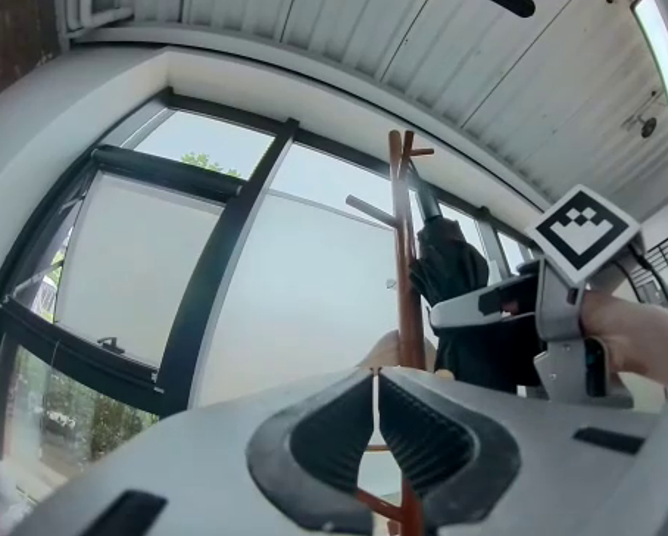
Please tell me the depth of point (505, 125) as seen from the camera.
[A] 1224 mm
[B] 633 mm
A
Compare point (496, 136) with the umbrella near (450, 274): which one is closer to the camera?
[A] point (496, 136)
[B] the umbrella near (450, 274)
B
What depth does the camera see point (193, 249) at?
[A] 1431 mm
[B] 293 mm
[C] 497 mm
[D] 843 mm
D
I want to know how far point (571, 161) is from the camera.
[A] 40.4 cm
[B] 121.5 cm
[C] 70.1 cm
B
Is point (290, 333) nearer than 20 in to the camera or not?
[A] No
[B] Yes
A
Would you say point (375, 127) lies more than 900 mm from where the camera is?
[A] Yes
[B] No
A
